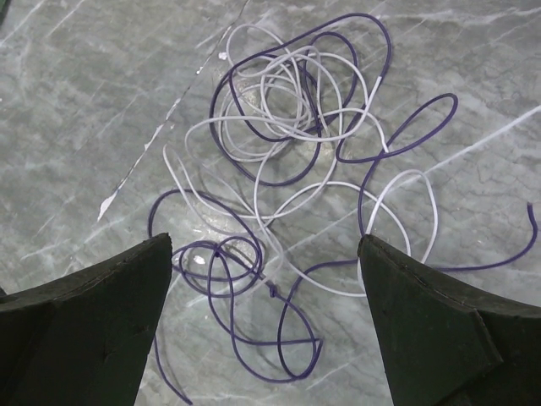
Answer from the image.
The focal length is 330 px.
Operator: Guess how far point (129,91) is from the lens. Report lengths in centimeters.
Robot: 25
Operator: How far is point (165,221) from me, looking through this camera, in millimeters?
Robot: 235
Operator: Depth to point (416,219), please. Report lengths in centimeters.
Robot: 19
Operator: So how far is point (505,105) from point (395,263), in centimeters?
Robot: 14
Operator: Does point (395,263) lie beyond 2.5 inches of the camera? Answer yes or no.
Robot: Yes
